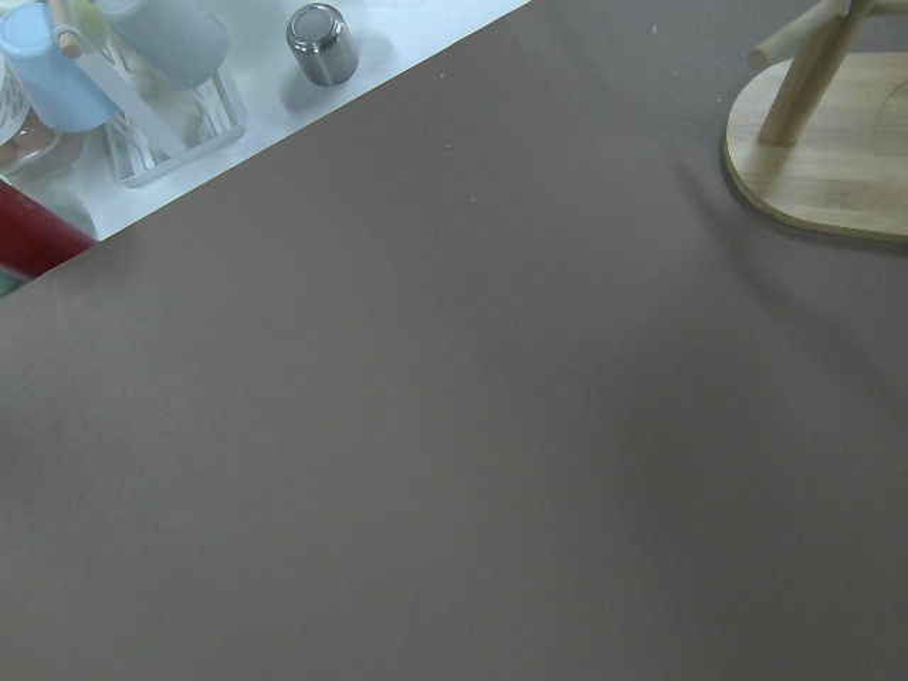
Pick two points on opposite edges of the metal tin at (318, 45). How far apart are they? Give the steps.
True size ≈ 5.4 cm
Endpoints: (296, 57), (348, 31)
Size in pixels = √((348 - 296)² + (57 - 31)²) = 58 px
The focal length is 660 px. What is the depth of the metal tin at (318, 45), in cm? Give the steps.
Distance from the camera = focal length · true size / size in pixels = 660 · 5.4 / 58 = 61.4 cm
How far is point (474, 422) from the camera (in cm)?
43.1
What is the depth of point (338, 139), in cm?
50.9
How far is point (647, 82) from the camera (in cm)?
47.9
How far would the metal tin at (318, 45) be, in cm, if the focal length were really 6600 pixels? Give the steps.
Distance from the camera = focal length · true size / size in pixels = 6600 · 5.4 / 58 = 614.5 cm
